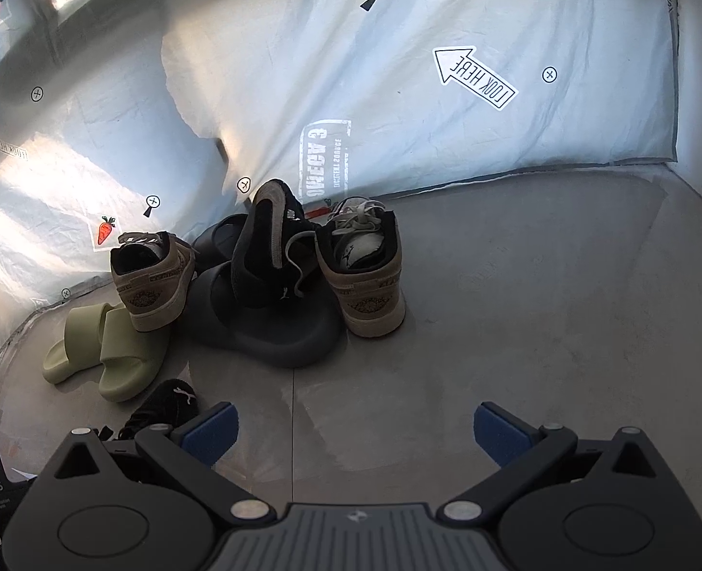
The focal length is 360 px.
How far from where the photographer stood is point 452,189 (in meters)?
0.600

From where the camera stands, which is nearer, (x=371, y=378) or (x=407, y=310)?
(x=371, y=378)

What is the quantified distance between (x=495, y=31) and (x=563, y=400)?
0.505m

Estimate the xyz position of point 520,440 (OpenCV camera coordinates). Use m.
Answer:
(0.049, 0.044, 0.087)

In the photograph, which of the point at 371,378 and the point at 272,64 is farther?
the point at 272,64

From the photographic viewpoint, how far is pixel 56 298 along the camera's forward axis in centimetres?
69.2

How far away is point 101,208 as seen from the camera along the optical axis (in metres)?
0.571

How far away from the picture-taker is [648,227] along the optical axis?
1.402 ft

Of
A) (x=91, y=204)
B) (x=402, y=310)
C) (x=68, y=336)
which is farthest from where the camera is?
(x=91, y=204)

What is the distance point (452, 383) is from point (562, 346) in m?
0.132

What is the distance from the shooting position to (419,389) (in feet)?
1.142

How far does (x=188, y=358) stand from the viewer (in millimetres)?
462

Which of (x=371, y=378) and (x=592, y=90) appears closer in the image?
(x=371, y=378)

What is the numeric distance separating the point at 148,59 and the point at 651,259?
0.793 metres

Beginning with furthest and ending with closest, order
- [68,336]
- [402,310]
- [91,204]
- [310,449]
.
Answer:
[91,204] → [68,336] → [402,310] → [310,449]

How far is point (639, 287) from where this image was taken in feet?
1.174

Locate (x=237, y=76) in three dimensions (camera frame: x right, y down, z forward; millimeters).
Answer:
(-167, -310, 444)

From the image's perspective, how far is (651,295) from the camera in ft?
1.123

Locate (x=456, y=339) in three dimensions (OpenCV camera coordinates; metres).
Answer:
(0.117, 0.058, 0.381)

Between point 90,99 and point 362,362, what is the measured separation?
0.590 meters

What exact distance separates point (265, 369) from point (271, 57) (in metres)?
0.431

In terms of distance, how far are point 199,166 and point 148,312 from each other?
0.279 metres

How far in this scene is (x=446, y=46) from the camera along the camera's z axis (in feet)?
1.405
